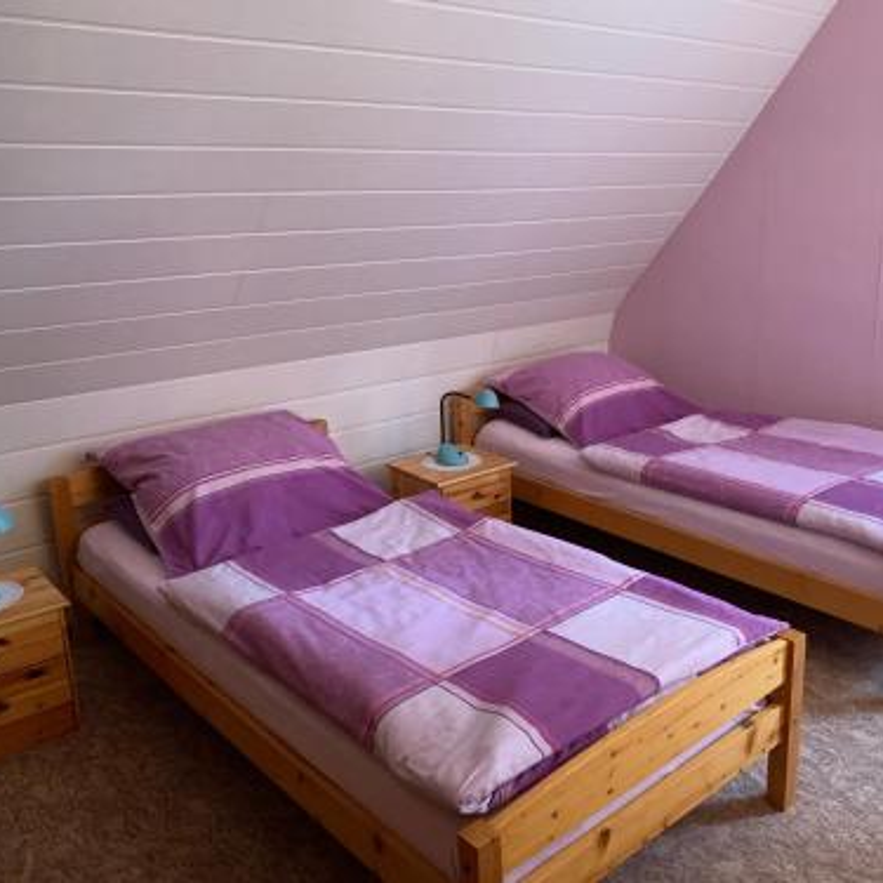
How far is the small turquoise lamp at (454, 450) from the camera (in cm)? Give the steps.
Edges: (456, 390), (456, 468)
Real span ~ 28.1 cm
Span in pixels = 468 - 390 = 78 px
Focal length ~ 910 px
Distance from the camera = focal length * real span / span in pixels = 910 * 28.1 / 78 = 327.8 cm
